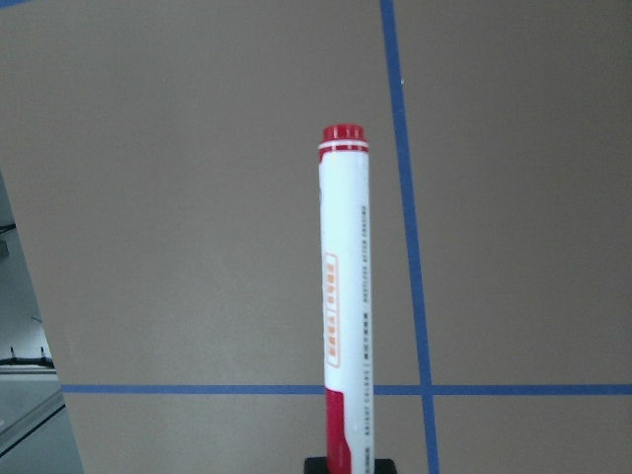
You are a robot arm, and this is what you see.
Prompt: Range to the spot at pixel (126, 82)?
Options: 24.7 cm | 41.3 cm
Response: 41.3 cm

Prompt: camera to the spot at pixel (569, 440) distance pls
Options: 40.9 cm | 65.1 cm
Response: 40.9 cm

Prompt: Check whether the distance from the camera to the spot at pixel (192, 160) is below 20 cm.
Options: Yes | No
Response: No

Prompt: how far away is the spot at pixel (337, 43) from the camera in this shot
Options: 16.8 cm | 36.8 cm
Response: 36.8 cm

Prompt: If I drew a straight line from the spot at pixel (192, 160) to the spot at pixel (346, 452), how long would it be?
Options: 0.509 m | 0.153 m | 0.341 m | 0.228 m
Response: 0.341 m

